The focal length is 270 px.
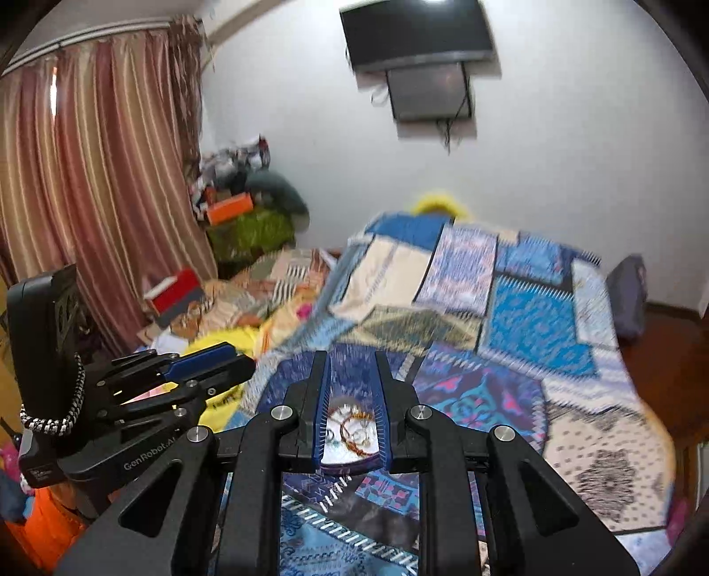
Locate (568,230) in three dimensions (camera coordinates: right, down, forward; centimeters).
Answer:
(114.8, -32.5, 103.6)

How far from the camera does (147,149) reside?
50.25 inches

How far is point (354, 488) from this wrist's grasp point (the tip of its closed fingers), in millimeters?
214

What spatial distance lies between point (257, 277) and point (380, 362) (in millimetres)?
1135

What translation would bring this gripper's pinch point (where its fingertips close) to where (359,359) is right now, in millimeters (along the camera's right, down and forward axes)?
(18, 60, 264)

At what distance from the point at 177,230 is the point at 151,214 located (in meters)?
0.220

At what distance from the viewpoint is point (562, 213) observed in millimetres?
1015

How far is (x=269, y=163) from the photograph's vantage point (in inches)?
66.14

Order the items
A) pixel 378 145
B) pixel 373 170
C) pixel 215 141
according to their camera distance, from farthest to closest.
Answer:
pixel 215 141, pixel 373 170, pixel 378 145

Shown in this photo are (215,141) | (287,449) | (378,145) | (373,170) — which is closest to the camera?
(287,449)

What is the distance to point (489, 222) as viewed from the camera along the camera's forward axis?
126.2 centimetres

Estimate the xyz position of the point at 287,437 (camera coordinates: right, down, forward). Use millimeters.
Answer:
(-17, 42, 71)

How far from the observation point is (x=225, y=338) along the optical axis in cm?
57.6

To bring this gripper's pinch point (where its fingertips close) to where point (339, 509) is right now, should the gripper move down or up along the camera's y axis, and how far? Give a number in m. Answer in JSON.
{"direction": "down", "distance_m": 0.193}

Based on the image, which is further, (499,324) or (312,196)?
(312,196)

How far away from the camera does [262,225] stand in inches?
63.11

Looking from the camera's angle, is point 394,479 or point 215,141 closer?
point 394,479

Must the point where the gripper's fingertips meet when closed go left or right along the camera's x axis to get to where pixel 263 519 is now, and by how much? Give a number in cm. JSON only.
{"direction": "left", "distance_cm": 1.8}

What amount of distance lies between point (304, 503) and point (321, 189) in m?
1.664

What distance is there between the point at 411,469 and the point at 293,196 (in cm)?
172.0

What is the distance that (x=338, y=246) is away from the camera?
182.8 cm

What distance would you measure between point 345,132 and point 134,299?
163.5 cm

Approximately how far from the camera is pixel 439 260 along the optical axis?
2.236 feet

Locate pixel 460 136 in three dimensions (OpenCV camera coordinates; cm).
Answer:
(55.9, -76.5, 109.1)

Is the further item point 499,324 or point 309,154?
point 309,154

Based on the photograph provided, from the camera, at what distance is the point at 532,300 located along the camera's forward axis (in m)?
0.522

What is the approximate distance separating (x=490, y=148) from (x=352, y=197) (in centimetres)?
84.6
